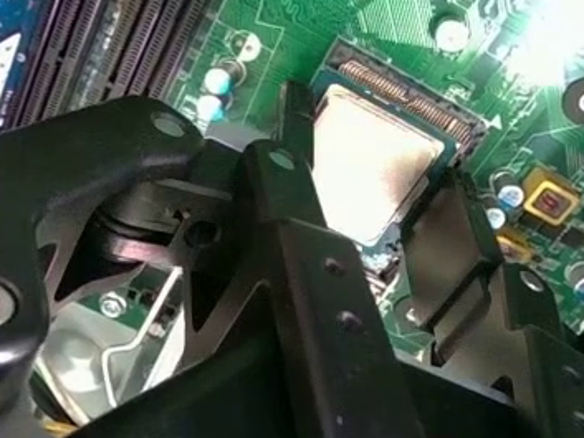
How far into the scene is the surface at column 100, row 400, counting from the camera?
Close to 20.8 cm.
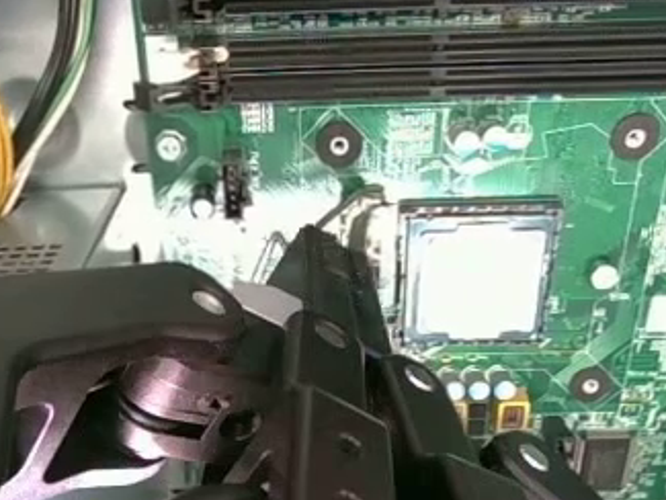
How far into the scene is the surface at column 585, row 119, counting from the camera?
Close to 21.6 cm.
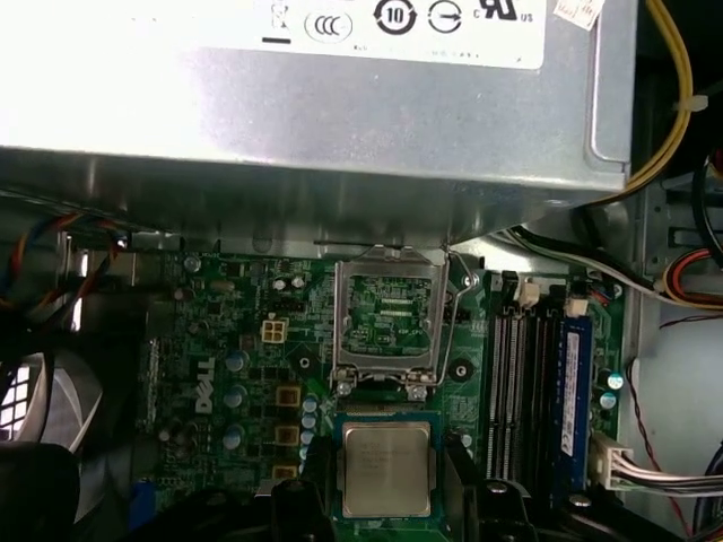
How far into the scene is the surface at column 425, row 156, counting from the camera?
Close to 7.3 cm.
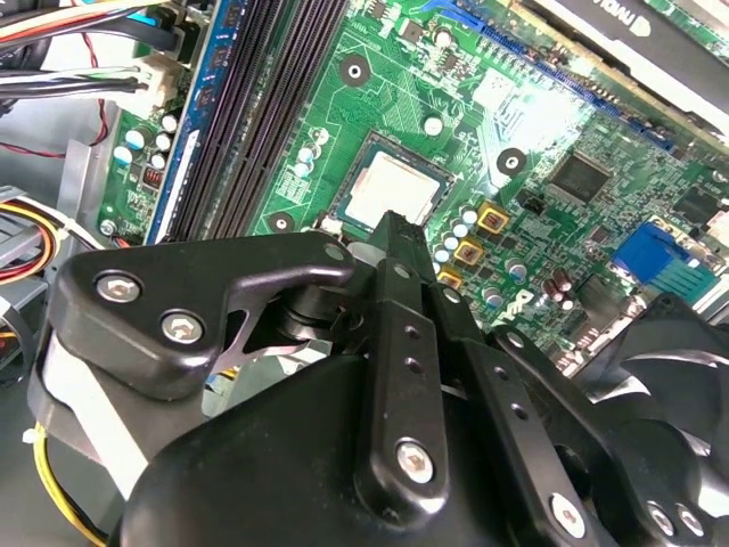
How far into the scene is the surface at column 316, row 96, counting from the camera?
Close to 18.4 cm.
